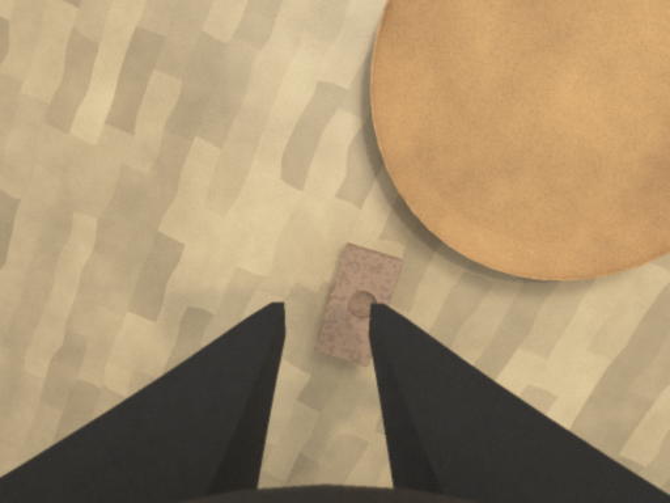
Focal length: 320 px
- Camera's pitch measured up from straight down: 9 deg
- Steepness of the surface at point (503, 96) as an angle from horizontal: 0 deg
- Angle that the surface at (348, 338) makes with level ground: 0 deg
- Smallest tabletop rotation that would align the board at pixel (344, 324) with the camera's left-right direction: 73 deg
